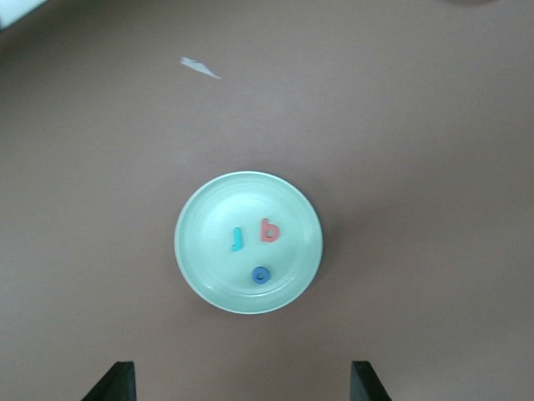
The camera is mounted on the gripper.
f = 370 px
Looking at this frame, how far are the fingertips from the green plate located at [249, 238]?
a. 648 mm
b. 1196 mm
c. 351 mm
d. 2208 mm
c. 351 mm
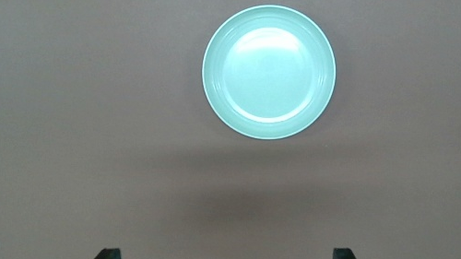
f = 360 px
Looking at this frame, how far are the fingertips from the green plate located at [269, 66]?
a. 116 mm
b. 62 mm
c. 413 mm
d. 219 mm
c. 413 mm
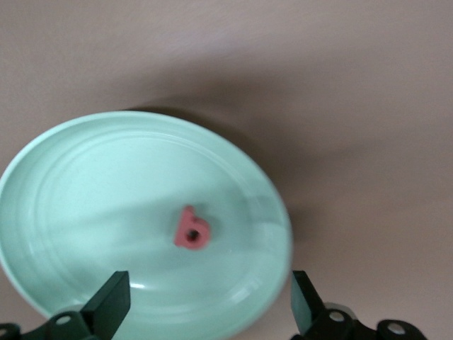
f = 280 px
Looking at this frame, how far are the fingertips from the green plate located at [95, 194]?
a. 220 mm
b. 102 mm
b. 102 mm
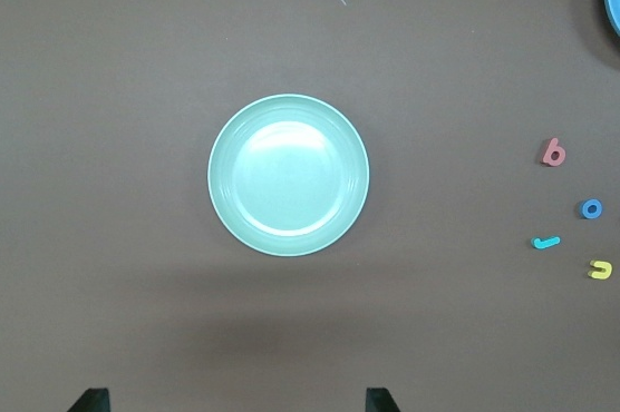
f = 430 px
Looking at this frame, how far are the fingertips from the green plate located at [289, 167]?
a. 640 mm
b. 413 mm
b. 413 mm
